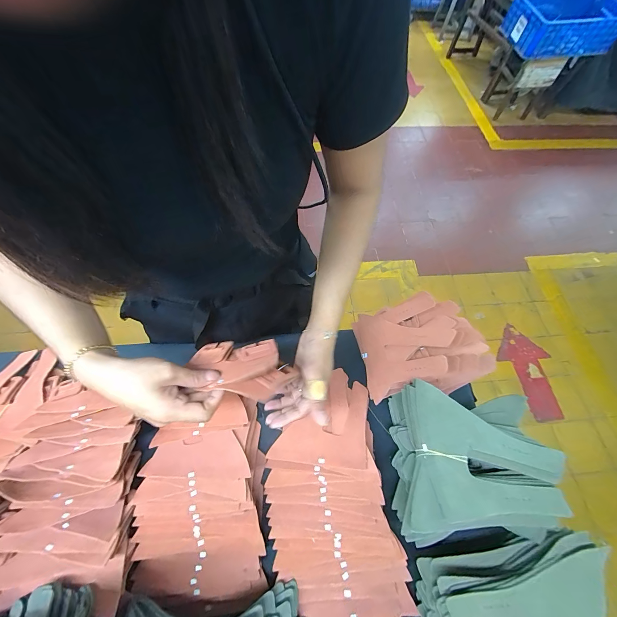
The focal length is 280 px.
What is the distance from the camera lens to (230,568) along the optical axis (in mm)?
381

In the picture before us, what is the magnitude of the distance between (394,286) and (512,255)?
0.737 meters

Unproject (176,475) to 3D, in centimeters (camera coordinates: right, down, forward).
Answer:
(-18.9, 24.0, 39.9)

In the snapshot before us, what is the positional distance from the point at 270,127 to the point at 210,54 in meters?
0.055

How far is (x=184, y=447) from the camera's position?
430 mm

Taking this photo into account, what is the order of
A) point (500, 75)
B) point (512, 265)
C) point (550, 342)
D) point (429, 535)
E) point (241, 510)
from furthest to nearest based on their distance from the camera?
point (500, 75) > point (512, 265) > point (550, 342) > point (241, 510) > point (429, 535)

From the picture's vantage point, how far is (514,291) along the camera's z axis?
150.4cm

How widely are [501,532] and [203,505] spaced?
0.420 metres

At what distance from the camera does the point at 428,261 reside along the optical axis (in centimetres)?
159.1

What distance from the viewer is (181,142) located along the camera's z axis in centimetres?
17.9

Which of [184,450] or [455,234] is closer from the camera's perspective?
[184,450]

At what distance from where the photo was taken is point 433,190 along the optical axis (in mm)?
1852

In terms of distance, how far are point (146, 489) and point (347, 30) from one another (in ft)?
1.793

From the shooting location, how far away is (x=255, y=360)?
0.350 meters

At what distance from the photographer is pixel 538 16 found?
1.555 meters

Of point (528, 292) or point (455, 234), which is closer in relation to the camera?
point (528, 292)

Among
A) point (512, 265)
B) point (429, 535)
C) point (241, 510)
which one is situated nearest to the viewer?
point (429, 535)

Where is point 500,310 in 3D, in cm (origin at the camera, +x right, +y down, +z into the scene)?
(101.8, 1.2, 146.6)

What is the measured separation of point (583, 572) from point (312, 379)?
387mm

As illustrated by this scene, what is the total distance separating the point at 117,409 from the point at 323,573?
376mm

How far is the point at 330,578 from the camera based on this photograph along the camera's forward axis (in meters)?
0.371

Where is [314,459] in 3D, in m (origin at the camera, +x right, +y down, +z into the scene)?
(0.010, 0.229, 0.420)
